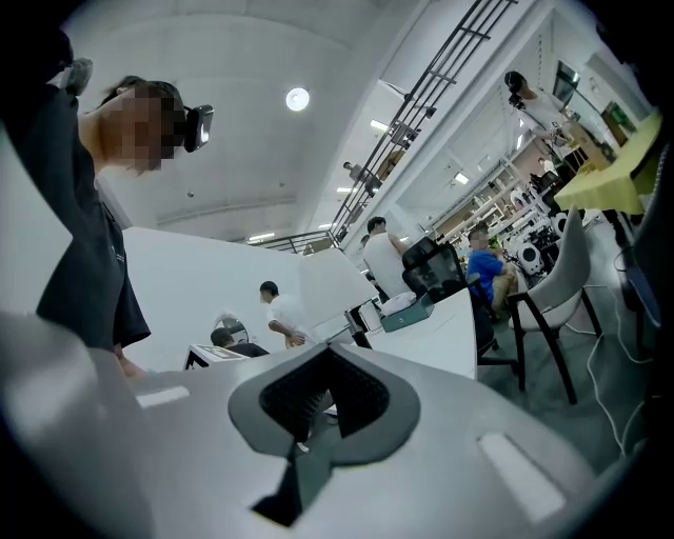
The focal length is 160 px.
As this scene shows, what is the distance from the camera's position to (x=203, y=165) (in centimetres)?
321.4

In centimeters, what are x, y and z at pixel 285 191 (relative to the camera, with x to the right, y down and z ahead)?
(-165.6, -257.2, 499.6)

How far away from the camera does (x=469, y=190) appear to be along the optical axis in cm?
229.9

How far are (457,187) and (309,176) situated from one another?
4.222 m

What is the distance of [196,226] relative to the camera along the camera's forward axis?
4.450 meters

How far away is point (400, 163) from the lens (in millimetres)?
2557

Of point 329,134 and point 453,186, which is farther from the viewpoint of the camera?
point 329,134

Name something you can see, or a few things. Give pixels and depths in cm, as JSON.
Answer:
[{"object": "white shade", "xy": [331, 281], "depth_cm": 35.2}]

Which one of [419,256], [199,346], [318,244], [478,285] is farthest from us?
[318,244]

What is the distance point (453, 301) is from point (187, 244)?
9.965 feet

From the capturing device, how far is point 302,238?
499.1 cm

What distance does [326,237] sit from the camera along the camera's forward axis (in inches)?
205.70

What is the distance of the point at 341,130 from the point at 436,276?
4.445m

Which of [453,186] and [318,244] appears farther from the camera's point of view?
[318,244]

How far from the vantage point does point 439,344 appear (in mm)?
322

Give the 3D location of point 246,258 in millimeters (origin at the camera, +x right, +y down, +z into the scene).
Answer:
(-1341, -125, 2257)

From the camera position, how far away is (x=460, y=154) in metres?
2.346

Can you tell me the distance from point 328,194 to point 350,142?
188.3cm
